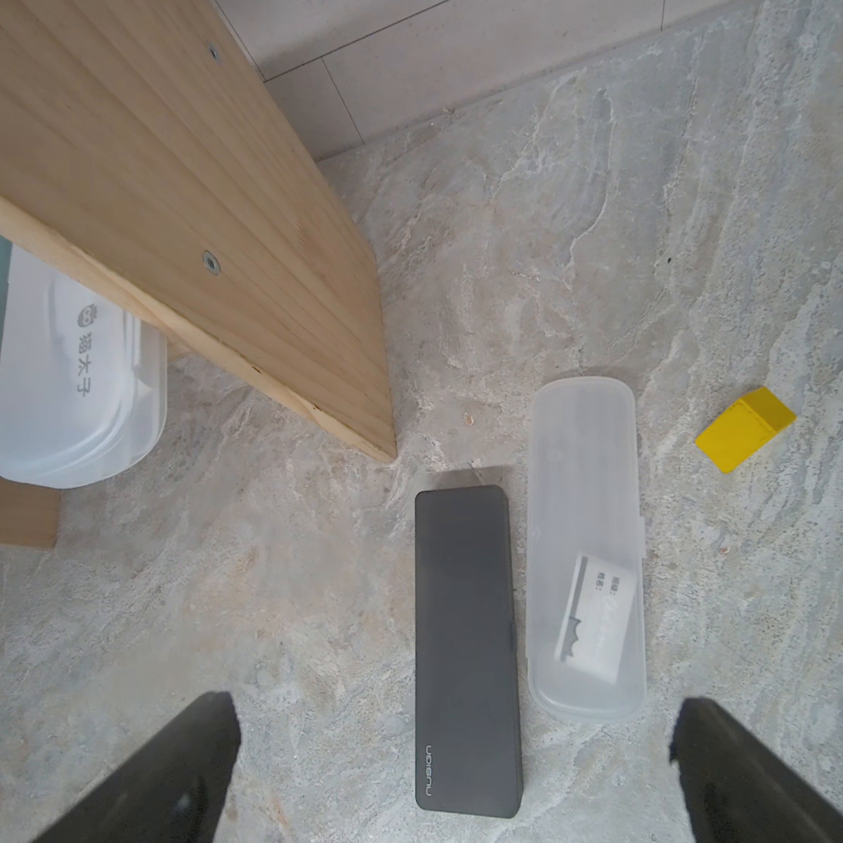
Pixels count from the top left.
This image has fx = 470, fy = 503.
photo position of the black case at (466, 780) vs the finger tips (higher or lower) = Lower.
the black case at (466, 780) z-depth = 12.4in.
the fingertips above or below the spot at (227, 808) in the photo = Above.
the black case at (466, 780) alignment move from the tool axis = Right: 0.3in, down: 9.4in.
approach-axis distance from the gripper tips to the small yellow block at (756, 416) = 8.5in.
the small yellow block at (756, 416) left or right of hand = Right.
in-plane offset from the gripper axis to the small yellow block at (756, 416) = Right: 7.6in, down: 1.2in.
